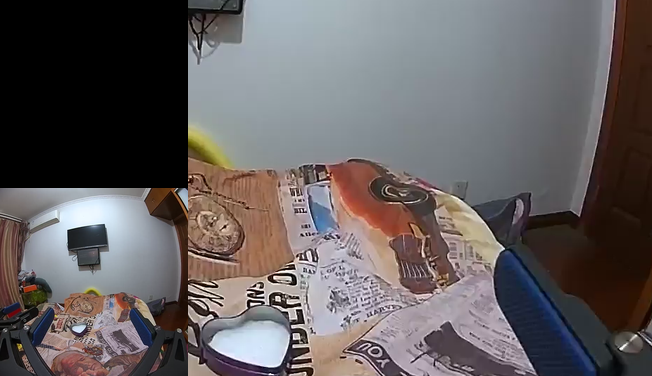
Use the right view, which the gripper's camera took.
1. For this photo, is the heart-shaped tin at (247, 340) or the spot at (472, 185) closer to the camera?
the heart-shaped tin at (247, 340)
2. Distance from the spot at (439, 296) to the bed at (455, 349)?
12.2 cm
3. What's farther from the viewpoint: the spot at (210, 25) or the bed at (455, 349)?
the spot at (210, 25)
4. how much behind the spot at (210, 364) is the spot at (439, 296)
20.9 cm
